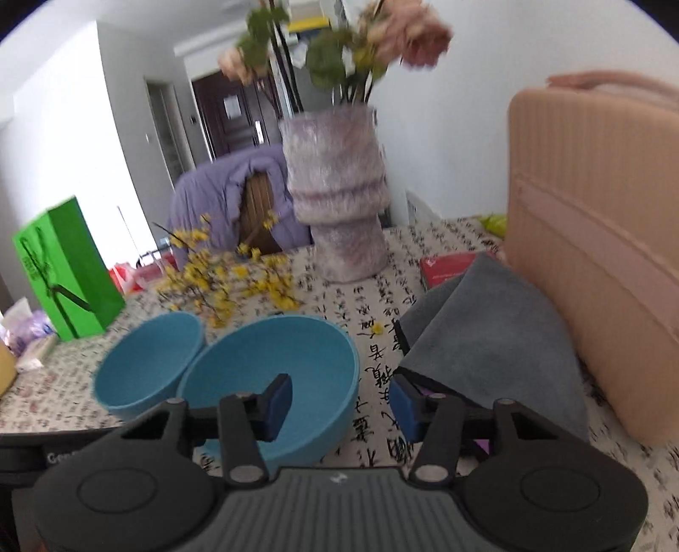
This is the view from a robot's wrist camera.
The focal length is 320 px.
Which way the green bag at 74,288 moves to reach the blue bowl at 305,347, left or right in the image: right.
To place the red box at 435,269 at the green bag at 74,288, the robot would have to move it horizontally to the left in the image.
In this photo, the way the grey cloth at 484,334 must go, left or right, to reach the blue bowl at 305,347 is left.
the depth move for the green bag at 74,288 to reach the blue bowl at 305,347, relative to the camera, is closer
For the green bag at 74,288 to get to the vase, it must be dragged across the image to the right.
